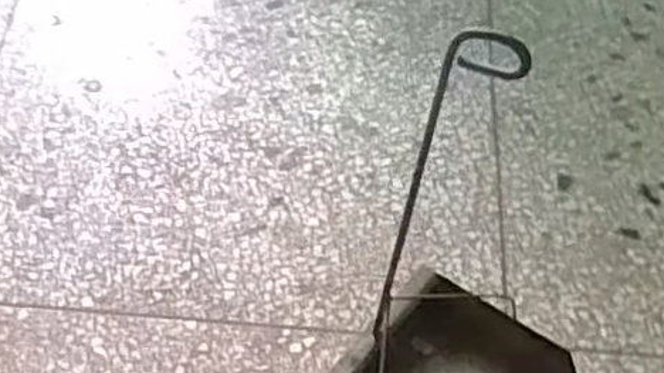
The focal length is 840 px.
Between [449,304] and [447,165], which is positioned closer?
[449,304]

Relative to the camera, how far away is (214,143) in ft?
4.436

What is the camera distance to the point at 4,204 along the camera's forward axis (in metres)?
1.234

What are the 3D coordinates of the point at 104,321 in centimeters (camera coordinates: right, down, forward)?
(-31.6, 18.6, 113.4)

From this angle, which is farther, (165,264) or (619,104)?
(619,104)

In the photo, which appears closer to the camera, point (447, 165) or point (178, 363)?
point (178, 363)

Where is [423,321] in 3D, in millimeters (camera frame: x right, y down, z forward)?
(114, 170, 1068)

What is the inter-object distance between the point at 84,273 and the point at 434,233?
520mm

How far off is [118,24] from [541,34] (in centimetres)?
76.7

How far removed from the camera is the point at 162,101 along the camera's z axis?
139.8cm

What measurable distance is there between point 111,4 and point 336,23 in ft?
1.345

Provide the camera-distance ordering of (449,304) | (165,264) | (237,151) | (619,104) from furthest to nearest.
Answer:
(619,104) → (237,151) → (165,264) → (449,304)

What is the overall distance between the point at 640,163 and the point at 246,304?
671 millimetres

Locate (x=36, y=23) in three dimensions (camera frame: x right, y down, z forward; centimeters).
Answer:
(-52.5, -28.9, 146.4)

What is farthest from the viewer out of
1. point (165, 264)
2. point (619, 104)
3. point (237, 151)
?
point (619, 104)

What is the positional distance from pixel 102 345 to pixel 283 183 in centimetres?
38.4

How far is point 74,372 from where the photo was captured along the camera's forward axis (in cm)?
108.4

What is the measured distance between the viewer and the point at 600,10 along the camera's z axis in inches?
64.59

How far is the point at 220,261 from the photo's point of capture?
3.980 ft

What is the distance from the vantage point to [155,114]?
1.389 metres

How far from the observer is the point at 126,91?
4.593 feet

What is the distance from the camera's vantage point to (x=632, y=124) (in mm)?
1445

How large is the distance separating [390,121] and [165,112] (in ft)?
1.223
